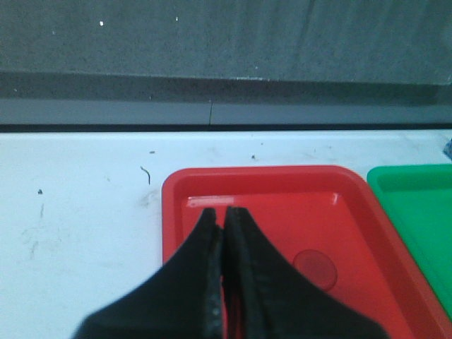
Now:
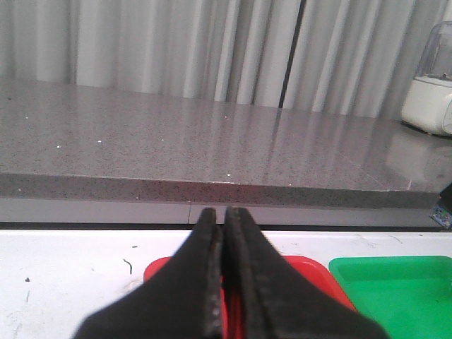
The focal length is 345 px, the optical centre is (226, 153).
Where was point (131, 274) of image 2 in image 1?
[149, 184]
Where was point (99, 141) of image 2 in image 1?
[101, 23]
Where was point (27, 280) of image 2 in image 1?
[40, 192]
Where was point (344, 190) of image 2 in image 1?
[396, 84]
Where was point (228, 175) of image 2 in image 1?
[255, 68]
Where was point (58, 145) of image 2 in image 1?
[53, 31]
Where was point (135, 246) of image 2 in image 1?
[152, 152]
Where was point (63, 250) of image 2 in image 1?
[76, 156]
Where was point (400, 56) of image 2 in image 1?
out of view
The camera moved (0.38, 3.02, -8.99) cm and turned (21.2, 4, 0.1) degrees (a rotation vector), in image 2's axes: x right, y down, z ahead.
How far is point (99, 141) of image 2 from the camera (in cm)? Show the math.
Same point in image 1: (101, 23)
Lens distortion: small
Corrected for the turn = (101, 23) rotated by (-21.2, -4, -0.1) degrees = (82, 155)
Disparity in x = 82 - 99 = -17 px
Pixels from centre = 82 - 226 = -144 px
Depth = (focal length * move right - pixels from centre * move ahead) / disparity = (345 * 0.38 - (-144) * (-8.99)) / (-17) = (131.1 - 1294.56) / (-17) = -1163.46 / (-17) = 68.4 cm
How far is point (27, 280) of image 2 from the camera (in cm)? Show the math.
Same point in image 1: (40, 192)
Lens distortion: small
Corrected for the turn = (40, 192) rotated by (-21.2, -4, -0.1) degrees = (-19, 340)
Disparity in y = 340 - 280 = 60 px
Pixels from centre = 340 - 153 = 187 px
Depth = (focal length * move down - pixels from centre * move ahead) / disparity = (345 * 3.02 - 187 * (-8.99)) / 60 = (1041.9 - (-1681.13)) / 60 = 2723.03 / 60 = 45.4 cm
